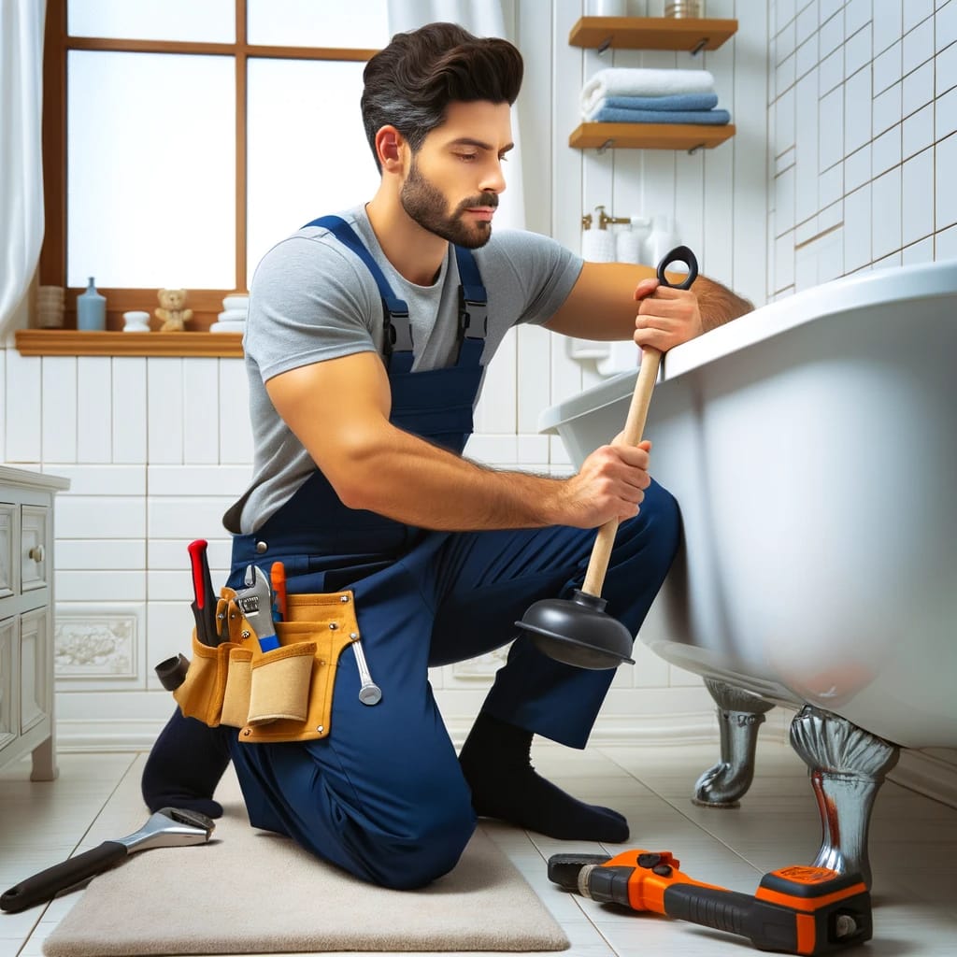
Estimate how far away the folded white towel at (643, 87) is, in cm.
266.8
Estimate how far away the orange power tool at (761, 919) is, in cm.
127.0
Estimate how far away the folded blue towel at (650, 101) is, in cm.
267.4
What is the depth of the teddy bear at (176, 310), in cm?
274.4
